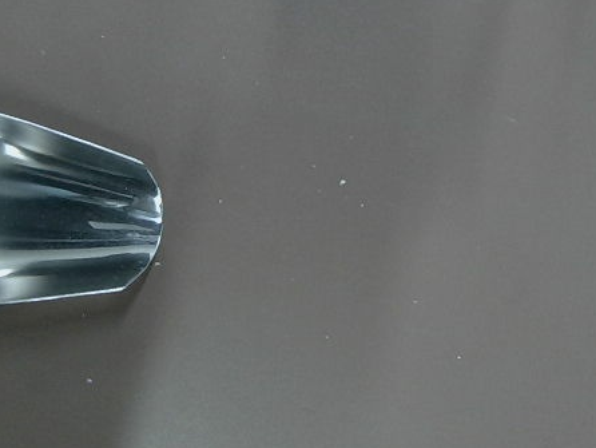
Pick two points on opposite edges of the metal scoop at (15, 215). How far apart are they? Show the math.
Real size ≈ 9.7 cm
Edge pixels: (15, 117), (15, 304)
Size in the image = 304 - 117 = 187 px
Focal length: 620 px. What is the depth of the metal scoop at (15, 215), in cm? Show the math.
Distance = focal length × real size / size in the image = 620 × 9.7 / 187 = 32.2 cm
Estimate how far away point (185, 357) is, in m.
0.343
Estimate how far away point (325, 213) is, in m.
0.357
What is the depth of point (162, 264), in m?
0.346
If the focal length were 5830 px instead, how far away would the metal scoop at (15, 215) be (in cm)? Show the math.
Distance = focal length × real size / size in the image = 5830 × 9.7 / 187 = 302.4 cm
